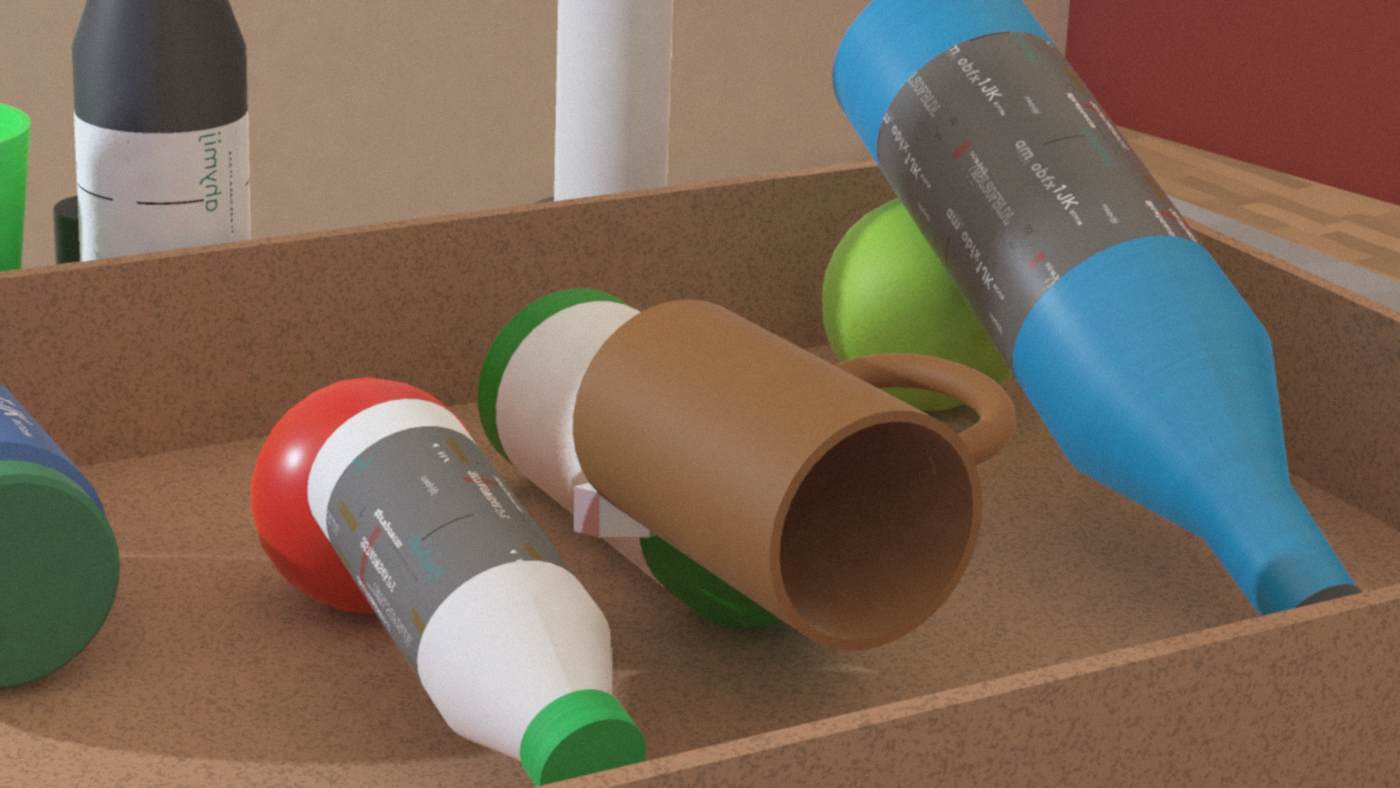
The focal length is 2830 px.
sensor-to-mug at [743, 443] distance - 742 mm
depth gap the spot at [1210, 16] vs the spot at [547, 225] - 3582 mm
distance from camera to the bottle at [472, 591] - 748 mm
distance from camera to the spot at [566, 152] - 1140 mm
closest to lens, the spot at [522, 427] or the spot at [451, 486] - The spot at [451, 486]
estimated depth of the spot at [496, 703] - 735 mm
